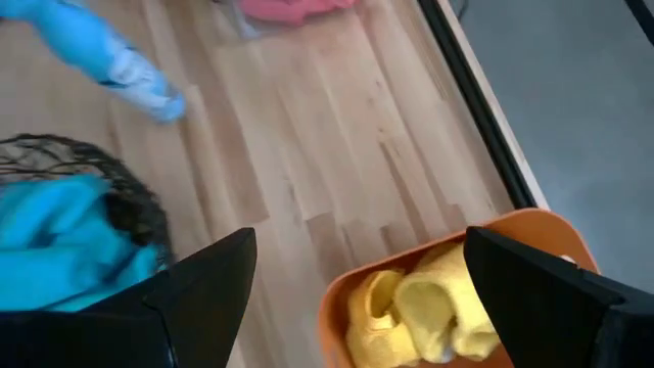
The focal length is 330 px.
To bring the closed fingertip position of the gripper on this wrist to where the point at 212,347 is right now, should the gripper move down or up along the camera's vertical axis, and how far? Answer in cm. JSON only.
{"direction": "down", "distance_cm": 1.9}

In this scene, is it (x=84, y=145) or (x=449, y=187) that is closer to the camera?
(x=84, y=145)

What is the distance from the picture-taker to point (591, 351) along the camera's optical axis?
61 mm

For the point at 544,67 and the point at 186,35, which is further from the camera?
the point at 544,67

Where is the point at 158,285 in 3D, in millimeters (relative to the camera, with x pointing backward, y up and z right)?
(-67, -20, -35)

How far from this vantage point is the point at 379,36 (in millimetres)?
507

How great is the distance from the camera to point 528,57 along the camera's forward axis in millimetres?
1449

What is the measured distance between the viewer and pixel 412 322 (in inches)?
14.32

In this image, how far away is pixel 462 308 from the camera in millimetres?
337

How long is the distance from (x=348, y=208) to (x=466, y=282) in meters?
0.18

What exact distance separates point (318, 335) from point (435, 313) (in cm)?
15.7

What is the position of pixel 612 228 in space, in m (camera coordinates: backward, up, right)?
(-1.291, -0.169, 1.098)

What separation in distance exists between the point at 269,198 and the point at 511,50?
57.50 inches

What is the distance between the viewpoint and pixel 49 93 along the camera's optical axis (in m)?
0.50

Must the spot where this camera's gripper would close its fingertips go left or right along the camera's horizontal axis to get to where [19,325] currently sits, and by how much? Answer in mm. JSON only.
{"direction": "left", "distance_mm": 43}

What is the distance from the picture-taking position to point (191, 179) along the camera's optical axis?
473 mm

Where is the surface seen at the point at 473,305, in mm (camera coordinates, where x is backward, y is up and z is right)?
(-344, -124, 146)

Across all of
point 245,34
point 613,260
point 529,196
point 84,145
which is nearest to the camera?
point 84,145

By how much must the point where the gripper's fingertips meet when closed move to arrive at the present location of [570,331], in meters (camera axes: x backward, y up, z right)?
(0.044, -0.011, 0.037)

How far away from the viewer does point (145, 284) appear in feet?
0.22

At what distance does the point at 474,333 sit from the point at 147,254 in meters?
0.37

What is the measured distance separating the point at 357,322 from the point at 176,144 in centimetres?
35.1

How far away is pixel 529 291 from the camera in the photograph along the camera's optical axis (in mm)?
77

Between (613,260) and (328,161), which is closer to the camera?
(328,161)

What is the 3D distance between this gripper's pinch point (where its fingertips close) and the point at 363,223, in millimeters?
349

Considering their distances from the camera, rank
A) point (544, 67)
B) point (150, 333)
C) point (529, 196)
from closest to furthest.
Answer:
point (150, 333) → point (529, 196) → point (544, 67)
